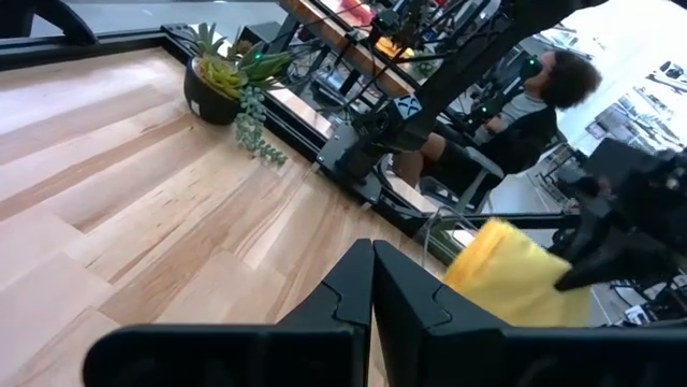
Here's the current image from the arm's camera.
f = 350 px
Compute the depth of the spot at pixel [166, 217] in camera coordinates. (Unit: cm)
About 34.1 cm from the camera.
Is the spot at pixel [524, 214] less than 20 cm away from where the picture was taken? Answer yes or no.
No.
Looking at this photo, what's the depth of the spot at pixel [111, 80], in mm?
Roughly 423 mm from the viewpoint.
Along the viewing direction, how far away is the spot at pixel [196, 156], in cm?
Looks like 42.6 cm.
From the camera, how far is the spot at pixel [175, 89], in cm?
Close to 48.7 cm.
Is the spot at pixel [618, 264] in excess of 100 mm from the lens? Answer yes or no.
Yes.
